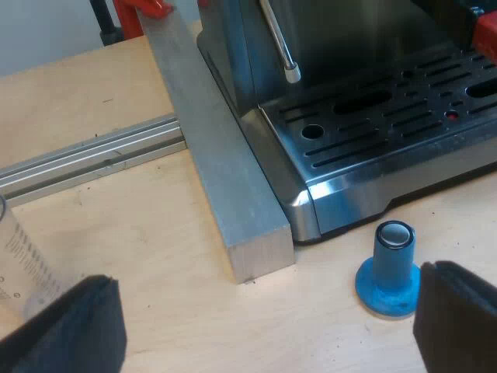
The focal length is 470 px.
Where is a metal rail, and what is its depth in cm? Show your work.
Location: (85, 159)
Edges: (83, 141), (96, 178)
Apparent span = √((96 - 83)² + (178 - 141)²) = 39 px
Physical span ≈ 4.2 cm
Depth = focal length × physical span / apparent span = 470 × 4.2 / 39 = 50.6 cm
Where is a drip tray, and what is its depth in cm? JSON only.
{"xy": [388, 116], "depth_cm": 40.6}
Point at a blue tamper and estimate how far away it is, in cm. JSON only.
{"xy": [390, 272], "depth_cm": 31.7}
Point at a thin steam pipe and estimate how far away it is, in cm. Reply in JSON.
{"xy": [282, 43], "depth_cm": 39.6}
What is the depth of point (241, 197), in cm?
37.5
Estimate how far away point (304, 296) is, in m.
0.36
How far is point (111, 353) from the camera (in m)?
0.11
